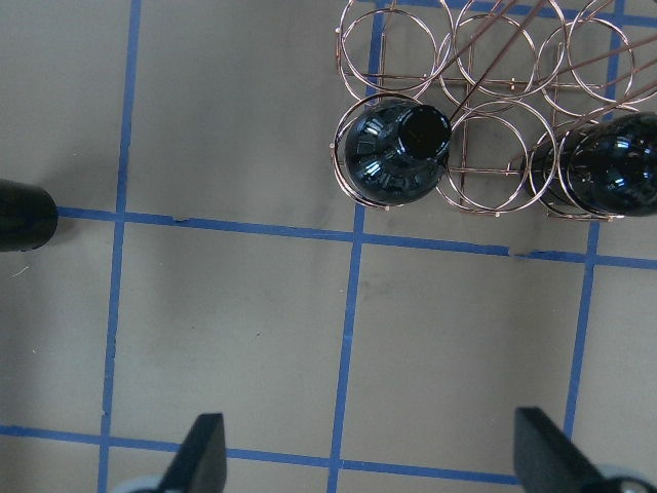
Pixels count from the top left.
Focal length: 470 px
gripper aim correction toward the basket at <484, 72> - right: 13.9 cm; up: 20.2 cm
gripper approach distance the basket at <484, 72> - 33.1 cm
